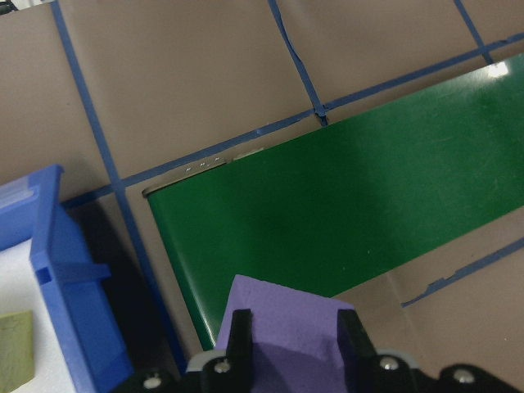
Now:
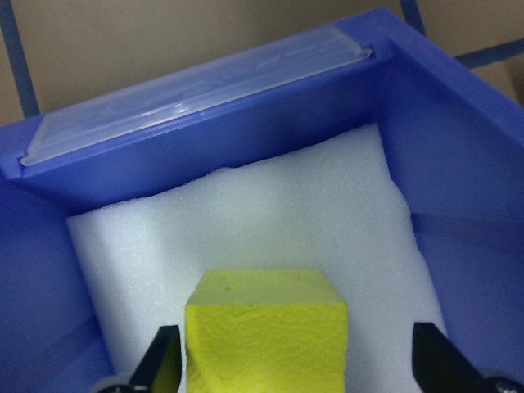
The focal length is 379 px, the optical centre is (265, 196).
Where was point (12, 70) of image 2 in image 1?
out of view
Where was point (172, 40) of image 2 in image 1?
out of view
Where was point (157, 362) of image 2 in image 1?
on the gripper
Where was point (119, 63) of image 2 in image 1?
out of view
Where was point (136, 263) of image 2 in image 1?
out of view
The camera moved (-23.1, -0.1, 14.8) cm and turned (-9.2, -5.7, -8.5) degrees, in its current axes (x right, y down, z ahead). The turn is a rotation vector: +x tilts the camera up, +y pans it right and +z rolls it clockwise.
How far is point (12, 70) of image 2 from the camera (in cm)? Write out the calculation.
In image 1: out of view, so can't triangulate
Depth by eye ≈ 21.0 cm
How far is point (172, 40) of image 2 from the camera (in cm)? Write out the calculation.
In image 1: out of view, so can't triangulate
Depth by eye ≈ 20.9 cm
